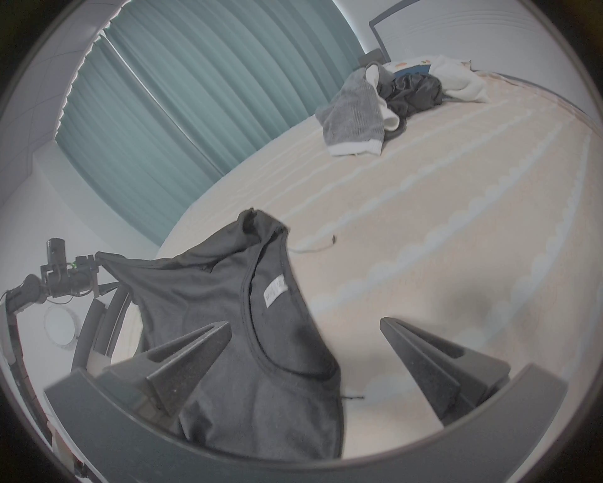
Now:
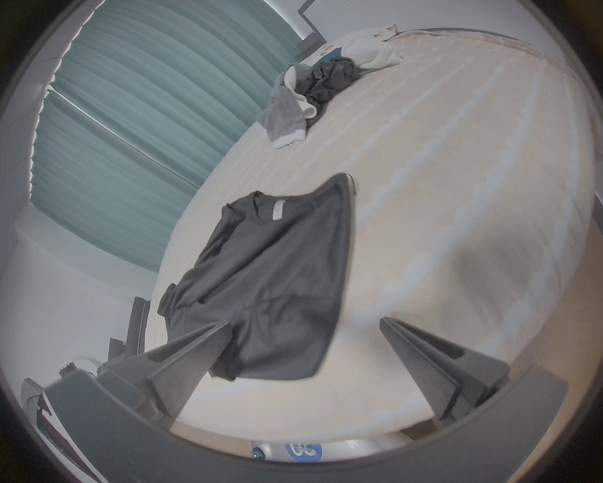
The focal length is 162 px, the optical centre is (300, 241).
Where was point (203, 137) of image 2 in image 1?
[241, 126]
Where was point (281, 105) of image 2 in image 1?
[357, 103]
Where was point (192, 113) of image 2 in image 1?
[237, 98]
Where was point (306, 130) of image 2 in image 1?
[383, 144]
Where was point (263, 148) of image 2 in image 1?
[313, 150]
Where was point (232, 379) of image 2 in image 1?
hidden
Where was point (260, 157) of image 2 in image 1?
[308, 161]
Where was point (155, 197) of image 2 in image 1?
[177, 173]
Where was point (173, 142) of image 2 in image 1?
[210, 123]
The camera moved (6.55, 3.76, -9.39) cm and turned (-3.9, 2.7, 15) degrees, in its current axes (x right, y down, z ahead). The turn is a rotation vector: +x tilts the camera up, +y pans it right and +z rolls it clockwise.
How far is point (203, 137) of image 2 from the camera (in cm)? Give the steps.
Same point in image 1: (241, 126)
Lens distortion: too large to triangulate
Depth ≈ 119.5 cm
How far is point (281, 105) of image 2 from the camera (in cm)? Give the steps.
Same point in image 1: (357, 103)
Lens distortion: too large to triangulate
Depth ≈ 29.9 cm
